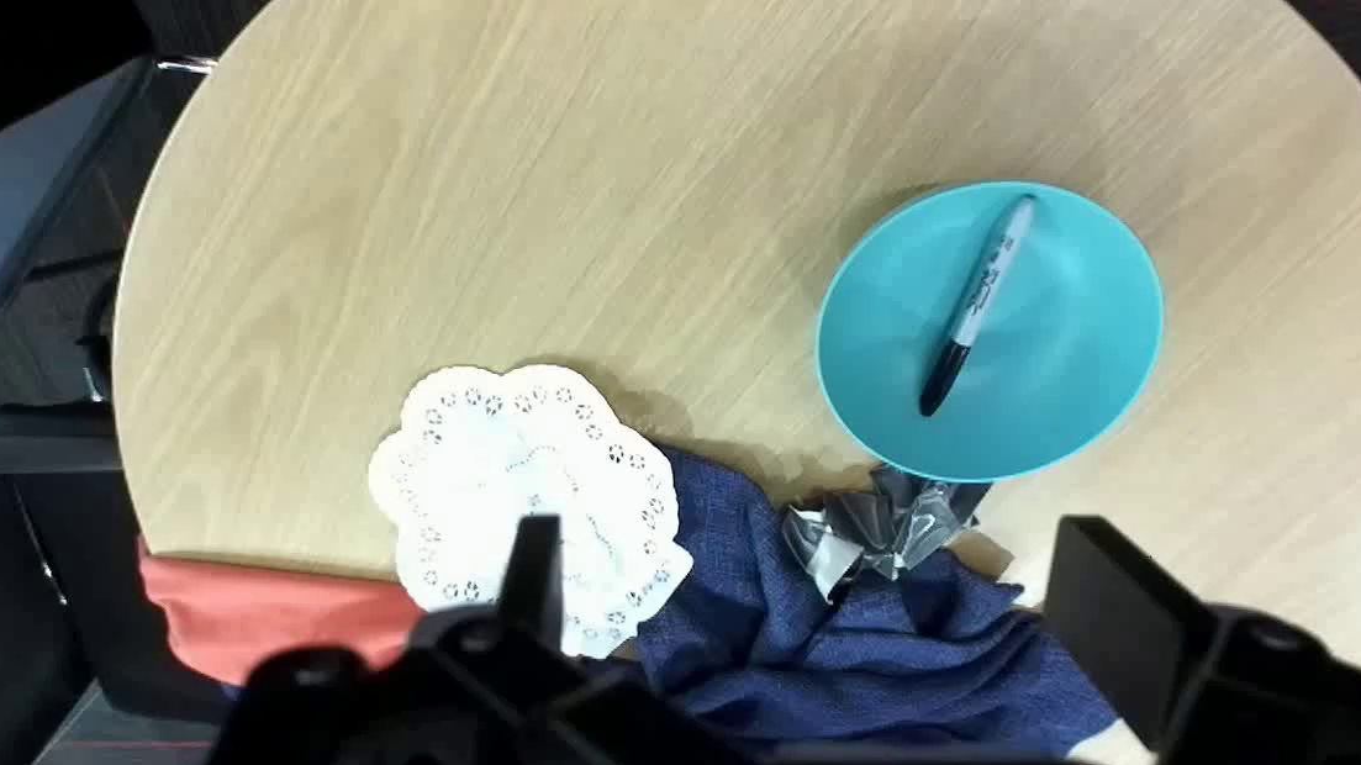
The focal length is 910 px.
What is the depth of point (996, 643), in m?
0.60
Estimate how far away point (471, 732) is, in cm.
11.1
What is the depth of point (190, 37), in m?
1.24
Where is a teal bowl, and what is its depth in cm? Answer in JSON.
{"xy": [1061, 355], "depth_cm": 51.8}
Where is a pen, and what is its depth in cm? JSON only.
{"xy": [1012, 230], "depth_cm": 47.6}
